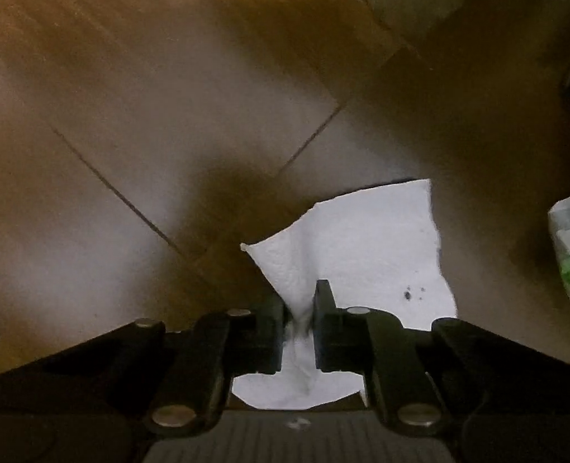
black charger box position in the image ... black charger box not found
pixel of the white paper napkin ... (357, 244)
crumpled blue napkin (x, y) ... no crumpled blue napkin in view
